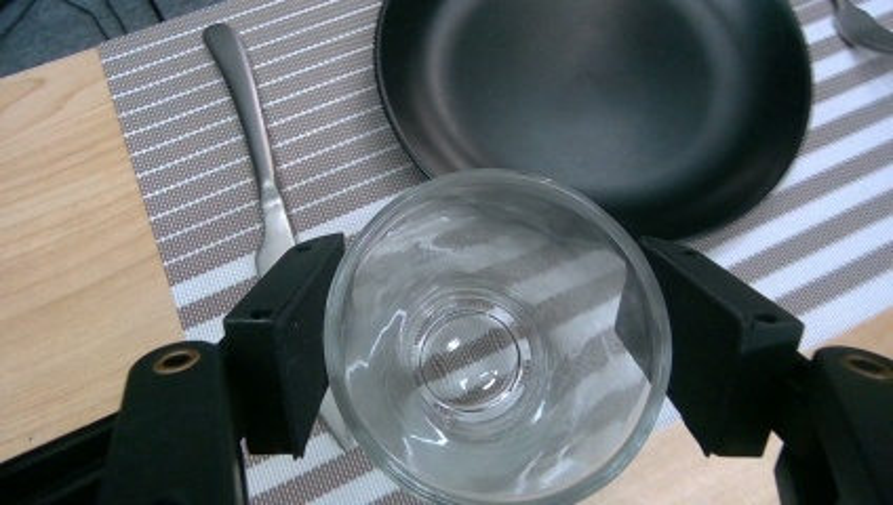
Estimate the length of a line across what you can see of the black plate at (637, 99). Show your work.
Real size ≈ 19.4 cm
Opposite edges: (390, 118), (807, 118)
Apparent size = 807 - 390 = 417 px
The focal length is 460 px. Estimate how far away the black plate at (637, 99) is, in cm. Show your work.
Depth = focal length × real size / apparent size = 460 × 19.4 / 417 = 21.4 cm
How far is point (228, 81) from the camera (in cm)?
24.2
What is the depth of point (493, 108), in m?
0.233
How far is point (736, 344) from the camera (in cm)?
7.2
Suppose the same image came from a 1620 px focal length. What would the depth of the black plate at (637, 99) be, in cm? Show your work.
Depth = focal length × real size / apparent size = 1620 × 19.4 / 417 = 75.4 cm
